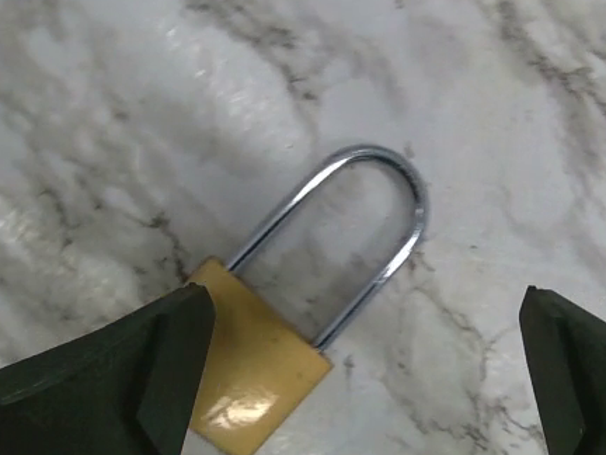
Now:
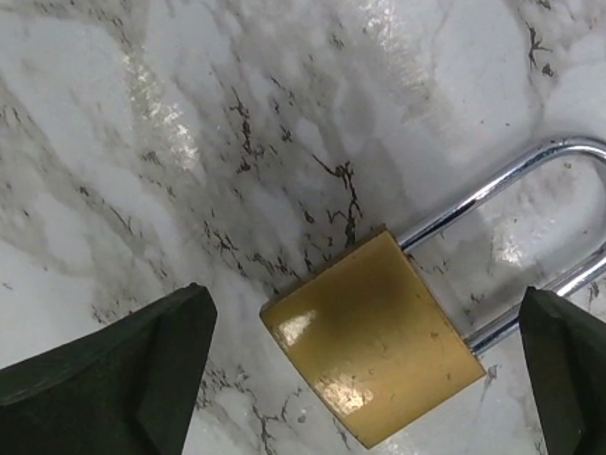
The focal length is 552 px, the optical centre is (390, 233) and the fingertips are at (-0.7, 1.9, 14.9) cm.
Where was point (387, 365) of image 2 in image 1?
[243, 380]
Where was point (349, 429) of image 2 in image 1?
[230, 452]
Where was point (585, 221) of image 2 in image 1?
[383, 209]
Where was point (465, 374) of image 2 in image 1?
[313, 369]
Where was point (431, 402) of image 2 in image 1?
[291, 404]
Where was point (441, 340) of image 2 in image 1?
[282, 344]
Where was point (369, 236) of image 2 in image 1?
[198, 270]
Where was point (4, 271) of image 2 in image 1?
out of view
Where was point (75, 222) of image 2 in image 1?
out of view
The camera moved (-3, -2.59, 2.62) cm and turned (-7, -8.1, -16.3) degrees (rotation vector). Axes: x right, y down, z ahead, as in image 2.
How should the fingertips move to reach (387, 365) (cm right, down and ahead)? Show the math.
In image 1: (243, 380)
Lens distortion: small
Without the rotation = (243, 380) rotated by (7, 8.1, 16.3) degrees = (301, 273)
Shift in y = 273 − 365 = -92 px
Pixels from centre = 273 − 233 = 40 px
Depth = (focal length × move down − pixels from centre × move ahead) ÷ shift = (552 × (-2.59) − 40 × 2.62) ÷ (-92) = (-1429.68 − 104.8) ÷ (-92) = -1534.48 ÷ (-92) = 16.7 cm
Right of the camera = (x − centre x) × depth ÷ focal length = (387 − 390) × 16.7 ÷ 552 = -0.1 cm
Down from the camera = (y − centre y) × depth ÷ focal length = (365 − 233) × 16.7 ÷ 552 = 4.0 cm
From the fingertips = (right, down, depth) − fingertips = (-0.1, 4.0, 16.7) − (-0.7, 1.9, 14.9) = (0.6, 2.1, 1.8) cm
Between the fingers? no
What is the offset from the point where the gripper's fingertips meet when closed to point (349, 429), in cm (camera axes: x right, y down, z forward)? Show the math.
In image 1: (230, 452)
Lens distortion: small
Without the rotation = (230, 452) rotated by (7, 8.1, 16.3) degrees = (273, 333)
Shift in y = 333 − 429 = -96 px
Pixels from centre = 333 − 233 = 100 px
Depth = (focal length × move down − pixels from centre × move ahead) ÷ shift = (552 × (-2.59) − 100 × 2.62) ÷ (-96) = (-1429.68 − 262) ÷ (-96) = -1691.68 ÷ (-96) = 17.6 cm
Right of the camera = (x − centre x) × depth ÷ focal length = (349 − 390) × 17.6 ÷ 552 = -1.3 cm
Down from the camera = (y − centre y) × depth ÷ focal length = (429 − 233) × 17.6 ÷ 552 = 6.2 cm
From the fingertips = (right, down, depth) − fingertips = (-1.3, 6.2, 17.6) − (-0.7, 1.9, 14.9) = (-0.6, 4.3, 2.7) cm
Between the fingers? no
